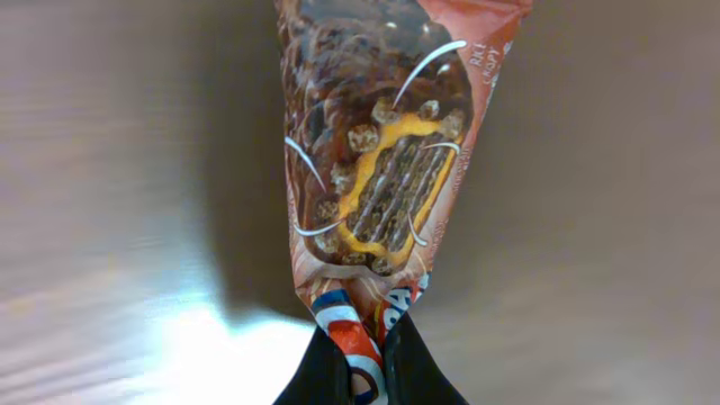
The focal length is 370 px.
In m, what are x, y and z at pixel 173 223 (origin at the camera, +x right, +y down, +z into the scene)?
(-0.043, 0.005, 0.086)

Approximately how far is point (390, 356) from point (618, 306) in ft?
0.28

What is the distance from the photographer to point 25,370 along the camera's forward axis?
9.0 centimetres

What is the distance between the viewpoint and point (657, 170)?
0.329 ft

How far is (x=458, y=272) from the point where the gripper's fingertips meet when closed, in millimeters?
32

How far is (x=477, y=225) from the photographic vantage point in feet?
0.32

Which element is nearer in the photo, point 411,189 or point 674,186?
point 411,189

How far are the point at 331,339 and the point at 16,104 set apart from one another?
82mm

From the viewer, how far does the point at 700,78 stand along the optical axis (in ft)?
0.31

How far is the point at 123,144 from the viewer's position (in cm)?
8.1

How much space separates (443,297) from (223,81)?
78 millimetres

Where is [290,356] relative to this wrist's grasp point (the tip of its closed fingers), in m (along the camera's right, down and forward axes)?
(-0.018, 0.007, 0.004)

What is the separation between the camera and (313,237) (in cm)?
7.8

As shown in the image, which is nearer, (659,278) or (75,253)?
(75,253)

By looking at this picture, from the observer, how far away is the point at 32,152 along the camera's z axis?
0.08 meters

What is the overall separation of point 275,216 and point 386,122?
35 millimetres

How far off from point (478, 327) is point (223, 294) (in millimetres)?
71

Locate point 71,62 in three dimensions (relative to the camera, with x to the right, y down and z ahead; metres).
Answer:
(-0.060, -0.029, 0.075)

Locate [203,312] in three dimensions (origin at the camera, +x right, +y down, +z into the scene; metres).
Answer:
(-0.039, 0.028, 0.092)

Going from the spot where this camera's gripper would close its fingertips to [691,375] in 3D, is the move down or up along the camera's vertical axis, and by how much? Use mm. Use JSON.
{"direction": "down", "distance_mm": 23}

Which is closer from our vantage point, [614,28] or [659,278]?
[614,28]

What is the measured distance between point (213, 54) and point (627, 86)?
102 millimetres

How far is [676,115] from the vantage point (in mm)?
97

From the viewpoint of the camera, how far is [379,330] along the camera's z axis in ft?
0.24

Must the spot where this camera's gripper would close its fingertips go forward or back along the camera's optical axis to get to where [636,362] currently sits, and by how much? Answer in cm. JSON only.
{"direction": "forward", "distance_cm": 2.1}
